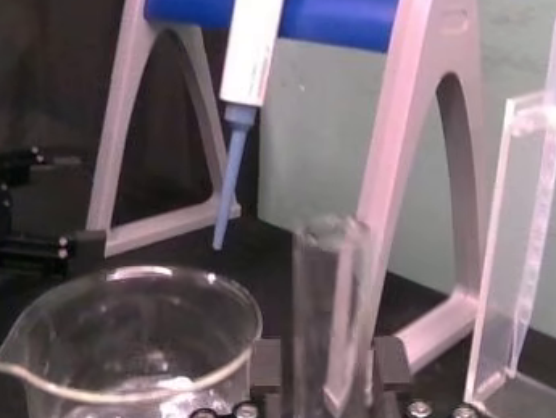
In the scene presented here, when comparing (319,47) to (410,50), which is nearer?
(410,50)

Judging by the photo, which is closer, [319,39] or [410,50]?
[410,50]

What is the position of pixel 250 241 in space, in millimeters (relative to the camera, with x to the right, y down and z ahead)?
(-26, 30, 609)

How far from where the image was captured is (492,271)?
35.0cm

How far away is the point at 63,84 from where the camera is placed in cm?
85.9

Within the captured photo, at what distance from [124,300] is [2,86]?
63.1 cm

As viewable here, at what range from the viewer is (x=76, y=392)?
0.206 meters

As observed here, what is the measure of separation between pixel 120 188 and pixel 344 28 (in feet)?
1.390

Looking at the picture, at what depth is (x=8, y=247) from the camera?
0.363 meters

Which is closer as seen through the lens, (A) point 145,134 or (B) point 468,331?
(B) point 468,331

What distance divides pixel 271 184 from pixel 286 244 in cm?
45.2

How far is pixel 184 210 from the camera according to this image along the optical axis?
25.40 inches

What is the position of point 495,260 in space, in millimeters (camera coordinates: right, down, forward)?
(119, 28, 348)

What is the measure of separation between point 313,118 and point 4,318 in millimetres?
591

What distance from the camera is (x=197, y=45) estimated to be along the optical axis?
1.851 feet

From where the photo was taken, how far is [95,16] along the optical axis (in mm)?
844

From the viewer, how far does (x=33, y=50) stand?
2.674 feet

